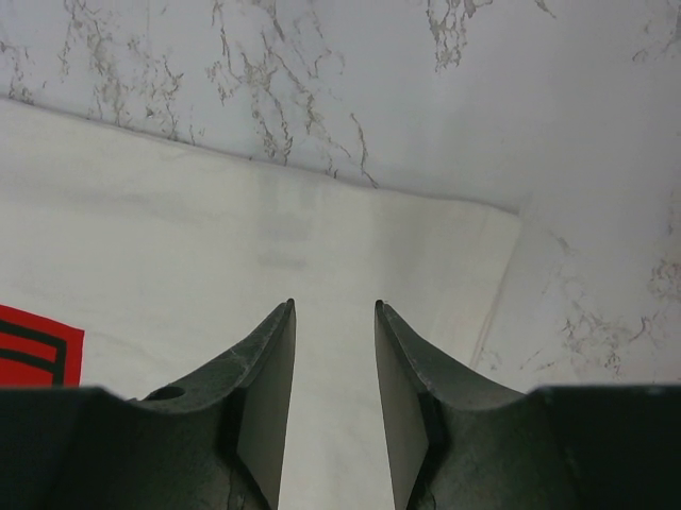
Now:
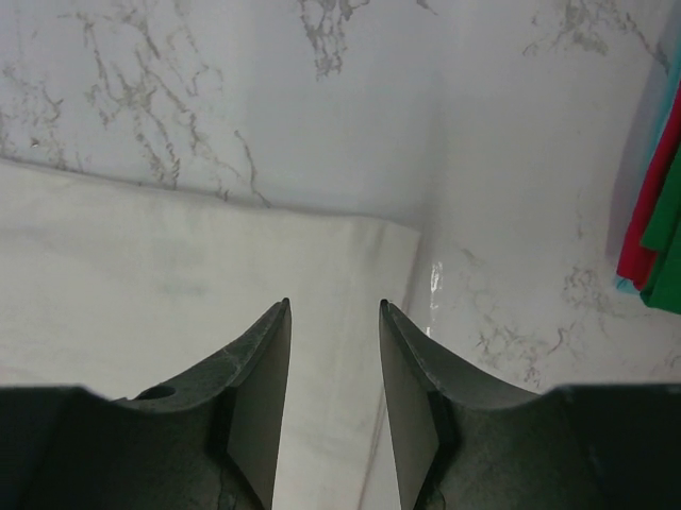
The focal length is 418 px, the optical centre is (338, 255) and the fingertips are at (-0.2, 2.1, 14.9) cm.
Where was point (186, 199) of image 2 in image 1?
[296, 175]
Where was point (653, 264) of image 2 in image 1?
out of view
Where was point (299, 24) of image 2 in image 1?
[424, 18]
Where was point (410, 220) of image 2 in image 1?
[512, 207]
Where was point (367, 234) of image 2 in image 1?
[469, 218]
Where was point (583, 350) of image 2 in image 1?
[663, 339]
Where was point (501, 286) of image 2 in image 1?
[591, 274]
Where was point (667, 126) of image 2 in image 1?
out of view
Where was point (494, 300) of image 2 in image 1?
[583, 287]
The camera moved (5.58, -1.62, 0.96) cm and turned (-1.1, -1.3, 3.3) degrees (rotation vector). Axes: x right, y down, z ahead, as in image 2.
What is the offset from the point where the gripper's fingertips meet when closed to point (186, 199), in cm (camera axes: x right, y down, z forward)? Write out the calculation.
Same point in image 1: (296, 175)
Lens distortion: small
Corrected for the turn = (296, 175) rotated by (1.1, 1.3, -3.3) degrees = (301, 169)
Shift in x = 301 − 186 = 115 px
Pixels from centre = 301 − 338 = -37 px
Depth = (focal length × move right − pixels from centre × move ahead) / shift = (418 × 5.58 − (-37) × 0.96) / 115 = (2332.44 − (-35.52)) / 115 = 2367.96 / 115 = 20.6 cm
Right of the camera = (x − centre x) × depth / focal length = (186 − 338) × 20.6 / 418 = -7.5 cm
Down from the camera = (y − centre y) × depth / focal length = (199 − 255) × 20.6 / 418 = -2.8 cm
Offset = (right, down, depth) − fingertips = (-7.5, -2.8, 20.6) − (-0.2, 2.1, 14.9) = (-7.3, -4.9, 5.7) cm
Is that point where the fingertips would close? no
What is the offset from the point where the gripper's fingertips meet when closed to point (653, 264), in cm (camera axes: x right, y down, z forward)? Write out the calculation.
Same point in image 1: out of view, so can't triangulate
Depth ≈ 16.1 cm
Right of the camera ≈ 12.3 cm
Down from the camera ≈ 0.3 cm
Offset = (right, down, depth) − fingertips = (12.3, 0.3, 16.1) − (-0.2, 2.1, 14.9) = (12.5, -1.8, 1.2) cm
Is that point where the fingertips would close? no
